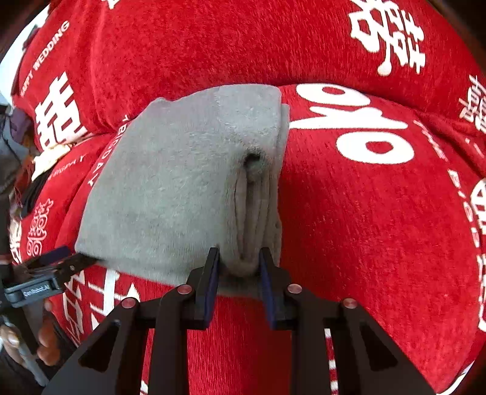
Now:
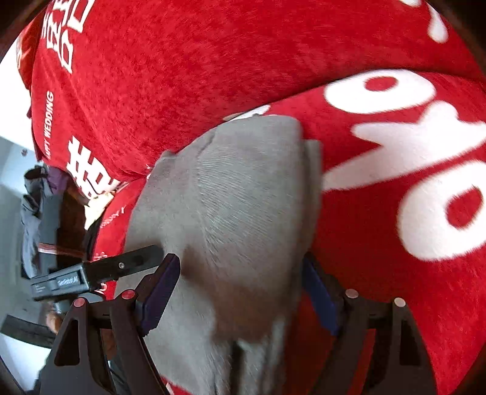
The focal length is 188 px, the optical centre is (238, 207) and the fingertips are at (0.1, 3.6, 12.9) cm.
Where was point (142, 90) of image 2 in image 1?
[173, 44]
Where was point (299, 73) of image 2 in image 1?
[283, 72]
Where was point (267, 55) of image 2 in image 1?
[270, 55]
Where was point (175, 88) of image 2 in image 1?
[199, 53]
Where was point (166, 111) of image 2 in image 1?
[180, 67]
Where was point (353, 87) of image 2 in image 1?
[315, 88]
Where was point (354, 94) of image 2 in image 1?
[315, 91]
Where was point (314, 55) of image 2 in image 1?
[297, 64]
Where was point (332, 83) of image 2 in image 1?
[302, 84]
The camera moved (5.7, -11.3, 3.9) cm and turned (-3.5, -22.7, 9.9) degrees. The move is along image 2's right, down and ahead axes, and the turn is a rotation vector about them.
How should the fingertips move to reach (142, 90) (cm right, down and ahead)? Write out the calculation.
In image 1: (173, 44)
Lens distortion: too large to triangulate
Depth by eye ~ 18.5 cm
Right of the camera ~ -12.4 cm
Down from the camera ~ -15.2 cm
Offset = (right, down, depth) - fingertips = (-12.4, -15.2, 18.5) - (0.1, 3.6, 12.9) = (-12.5, -18.8, 5.6) cm
Would the fingertips close on that exact spot? no
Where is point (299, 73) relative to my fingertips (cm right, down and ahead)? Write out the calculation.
In image 1: (283, 72)
Lens distortion: too large to triangulate
Depth by eye ~ 14.8 cm
Right of the camera ~ 6.2 cm
Down from the camera ~ -13.7 cm
Offset = (right, down, depth) - fingertips = (6.2, -13.7, 14.8) - (0.1, 3.6, 12.9) = (6.1, -17.3, 1.9) cm
Would the fingertips close on that exact spot? no
